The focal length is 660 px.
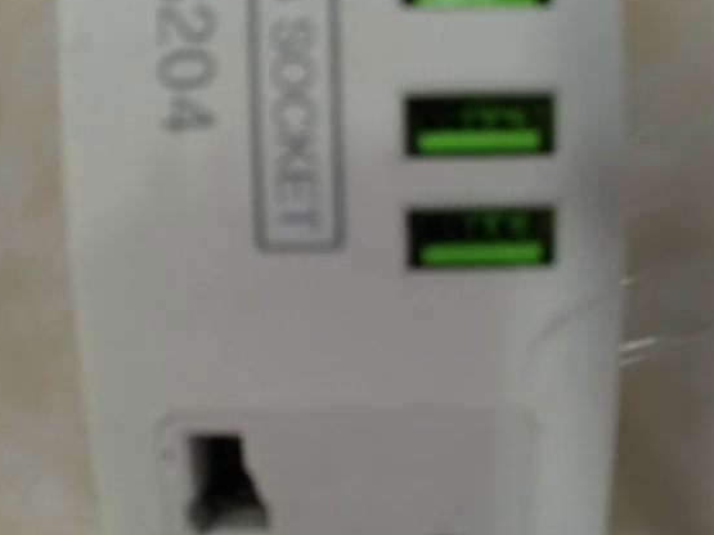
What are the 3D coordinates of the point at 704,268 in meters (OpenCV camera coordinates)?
(0.074, 0.000, 0.130)

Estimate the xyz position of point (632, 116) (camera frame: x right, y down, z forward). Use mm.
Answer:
(59, -33, 134)

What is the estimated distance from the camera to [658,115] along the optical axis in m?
0.133

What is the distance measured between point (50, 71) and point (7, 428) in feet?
0.293

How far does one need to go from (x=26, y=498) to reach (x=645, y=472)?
0.477ft

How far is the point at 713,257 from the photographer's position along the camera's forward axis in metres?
0.130

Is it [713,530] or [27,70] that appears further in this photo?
[27,70]

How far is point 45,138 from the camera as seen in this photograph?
14.9cm

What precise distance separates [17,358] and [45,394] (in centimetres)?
1.2

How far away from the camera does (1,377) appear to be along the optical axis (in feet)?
0.488

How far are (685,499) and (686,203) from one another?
2.51 inches

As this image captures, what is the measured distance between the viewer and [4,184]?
15.0cm

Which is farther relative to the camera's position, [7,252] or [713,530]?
[7,252]

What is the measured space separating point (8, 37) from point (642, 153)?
0.512 feet

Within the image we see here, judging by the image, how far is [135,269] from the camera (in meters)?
0.053

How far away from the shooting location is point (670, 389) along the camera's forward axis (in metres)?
0.130

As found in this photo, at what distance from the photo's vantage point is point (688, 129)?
132mm

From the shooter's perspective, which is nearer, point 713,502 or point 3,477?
point 713,502

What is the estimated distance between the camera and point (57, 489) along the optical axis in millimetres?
146

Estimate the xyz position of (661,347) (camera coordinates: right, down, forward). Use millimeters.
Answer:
(64, 17, 131)
